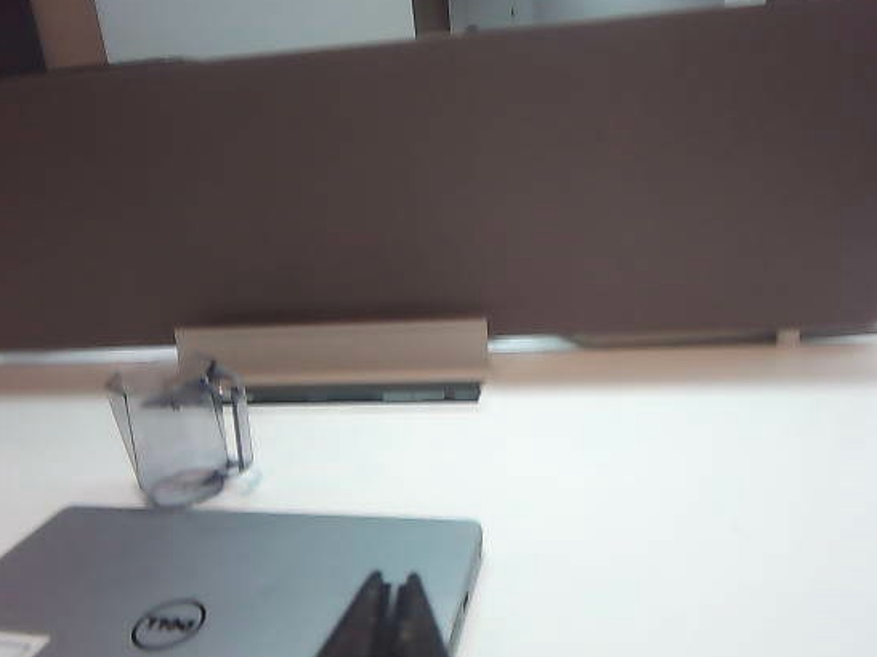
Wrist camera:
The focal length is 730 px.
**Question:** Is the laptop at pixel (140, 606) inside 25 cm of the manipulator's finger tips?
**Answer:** No.

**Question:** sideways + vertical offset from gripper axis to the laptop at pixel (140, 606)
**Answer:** Left: 18.9 cm; down: 29.2 cm.

